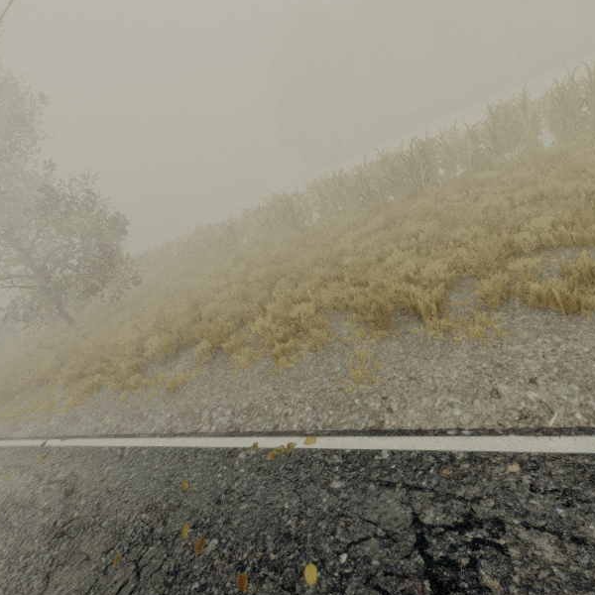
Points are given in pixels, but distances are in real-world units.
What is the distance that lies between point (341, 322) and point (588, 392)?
3.64 meters

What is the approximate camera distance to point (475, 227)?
6.52m

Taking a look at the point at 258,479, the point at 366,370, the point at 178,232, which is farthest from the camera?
the point at 178,232

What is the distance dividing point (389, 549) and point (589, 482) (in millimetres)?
1582

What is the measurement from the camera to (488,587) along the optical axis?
2177 mm

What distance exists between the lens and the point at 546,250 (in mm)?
5608

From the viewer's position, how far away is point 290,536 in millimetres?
2983

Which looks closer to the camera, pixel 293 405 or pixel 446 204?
pixel 293 405

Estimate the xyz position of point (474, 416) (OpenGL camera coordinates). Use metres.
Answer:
(1.85, -1.25, -3.40)

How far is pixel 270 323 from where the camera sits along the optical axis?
6.94 meters

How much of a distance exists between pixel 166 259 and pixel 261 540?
869 inches

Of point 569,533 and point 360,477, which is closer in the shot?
point 569,533

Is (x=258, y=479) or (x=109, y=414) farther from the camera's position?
(x=109, y=414)

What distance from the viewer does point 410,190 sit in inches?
438

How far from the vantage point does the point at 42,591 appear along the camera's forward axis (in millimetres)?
3571

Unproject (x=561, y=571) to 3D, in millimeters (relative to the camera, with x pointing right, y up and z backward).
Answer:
(1677, -1742, -2106)

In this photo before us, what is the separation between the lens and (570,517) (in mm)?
2321

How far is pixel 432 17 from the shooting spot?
30462 mm

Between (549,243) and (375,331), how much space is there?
11.6 feet

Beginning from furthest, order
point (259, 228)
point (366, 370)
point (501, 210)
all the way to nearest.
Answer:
point (259, 228) > point (501, 210) > point (366, 370)
